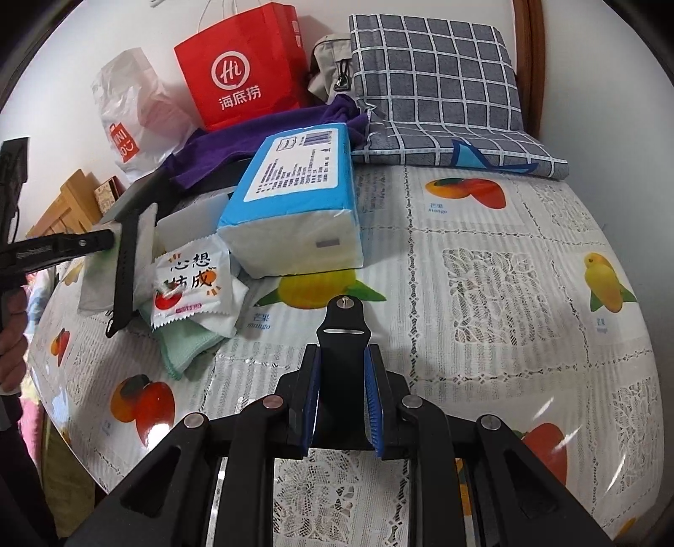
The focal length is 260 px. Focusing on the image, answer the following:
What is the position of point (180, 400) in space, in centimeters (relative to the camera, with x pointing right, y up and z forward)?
(-11.0, -7.7, 13.8)

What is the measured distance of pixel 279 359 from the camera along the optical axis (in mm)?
148

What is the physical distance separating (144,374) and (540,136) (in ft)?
2.54

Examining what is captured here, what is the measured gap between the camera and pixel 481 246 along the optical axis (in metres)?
0.18

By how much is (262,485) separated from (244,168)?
32.1 centimetres

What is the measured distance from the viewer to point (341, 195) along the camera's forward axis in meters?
0.15

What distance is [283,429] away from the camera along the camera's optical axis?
0.07 meters

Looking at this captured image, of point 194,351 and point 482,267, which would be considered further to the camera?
point 482,267

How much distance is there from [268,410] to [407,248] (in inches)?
6.07

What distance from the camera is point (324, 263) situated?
0.586 feet

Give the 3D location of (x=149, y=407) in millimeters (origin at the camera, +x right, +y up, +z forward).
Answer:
(-140, -88, 134)

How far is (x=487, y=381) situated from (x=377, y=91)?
15.07 inches

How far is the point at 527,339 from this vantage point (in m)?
0.13

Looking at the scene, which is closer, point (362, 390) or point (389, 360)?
point (362, 390)

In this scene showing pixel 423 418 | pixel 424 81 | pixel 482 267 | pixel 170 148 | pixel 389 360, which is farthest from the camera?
pixel 170 148

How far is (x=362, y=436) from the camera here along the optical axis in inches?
3.70

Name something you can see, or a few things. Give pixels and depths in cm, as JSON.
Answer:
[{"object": "green cloth", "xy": [185, 345], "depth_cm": 14.7}]

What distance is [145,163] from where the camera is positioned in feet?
1.34
